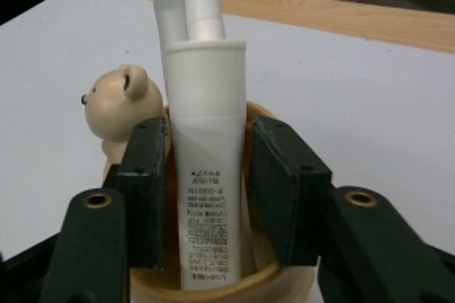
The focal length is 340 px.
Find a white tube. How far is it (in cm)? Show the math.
Position in the image: (204, 63)
Endpoints: (176, 165), (240, 165)
Size in pixels = 240 - 176 = 64 px
Real size ~ 1.7 cm
Distance from the camera = focal length * real size / size in pixels = 340 * 1.7 / 64 = 9.0 cm
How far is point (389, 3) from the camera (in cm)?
141.1
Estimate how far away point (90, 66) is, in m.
0.32
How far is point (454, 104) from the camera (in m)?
0.21
